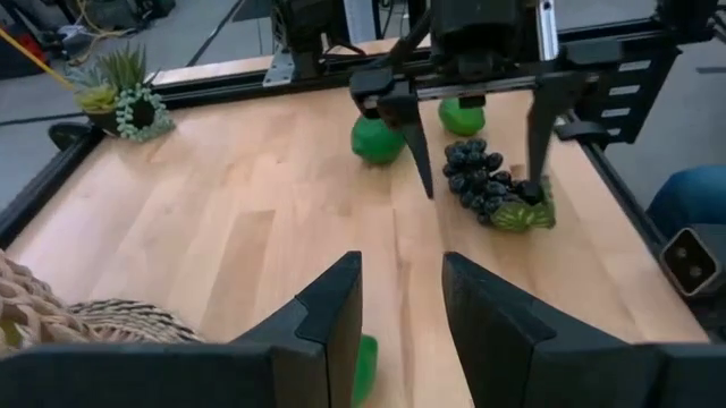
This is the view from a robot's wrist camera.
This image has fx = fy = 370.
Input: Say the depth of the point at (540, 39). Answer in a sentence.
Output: The range from the camera to the point at (540, 39) is 54.6cm.
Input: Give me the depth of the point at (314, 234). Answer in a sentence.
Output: The camera is separated from the point at (314, 234) by 40.8cm.
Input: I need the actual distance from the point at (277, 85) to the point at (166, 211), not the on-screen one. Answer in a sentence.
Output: The distance from the point at (277, 85) to the point at (166, 211) is 29.6cm.
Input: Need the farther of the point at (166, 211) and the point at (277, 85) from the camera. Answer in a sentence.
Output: In this photo, of the point at (166, 211) and the point at (277, 85), the more distant one is the point at (277, 85).
